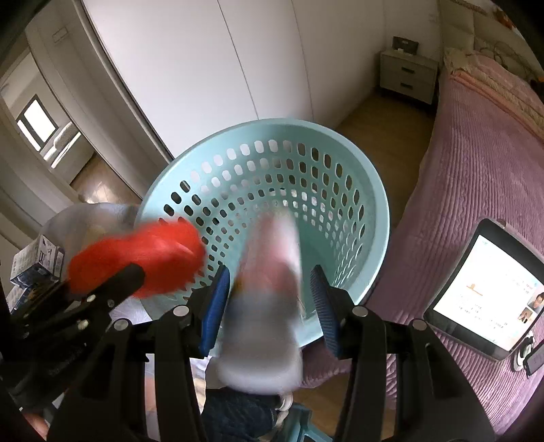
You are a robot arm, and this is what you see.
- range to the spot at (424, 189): 0.386 meters
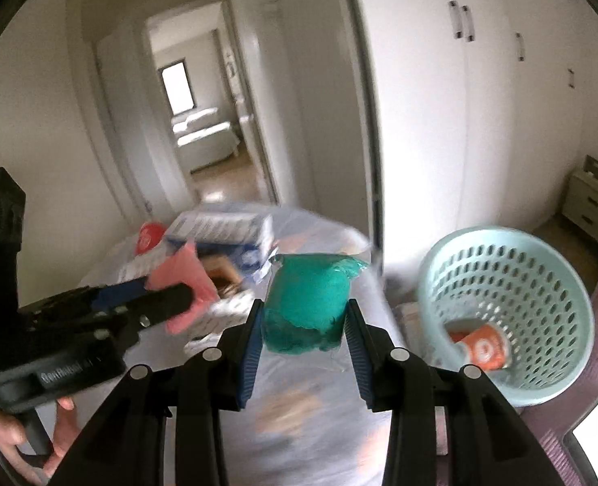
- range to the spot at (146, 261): 0.321 meters
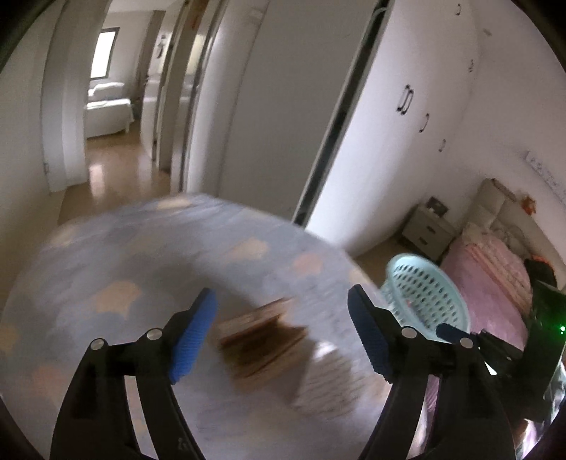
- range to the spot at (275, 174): 0.767 meters
